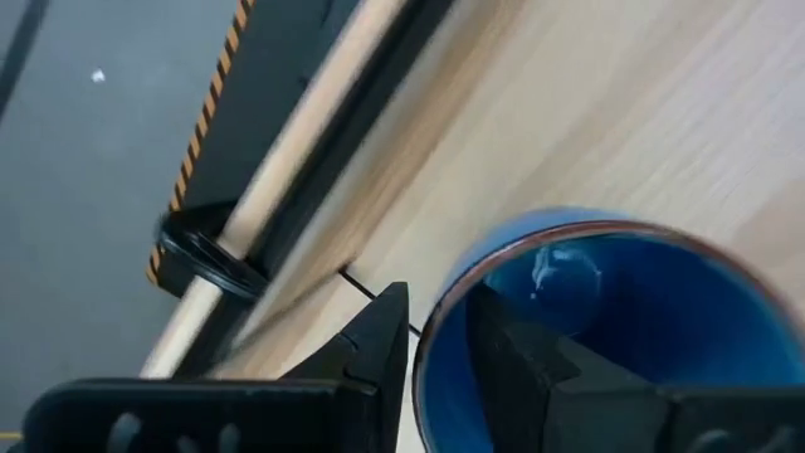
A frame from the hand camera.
(1) Say how far the tool tip is from the blue mug. Use centimeters.
Solution: 7.1 centimetres
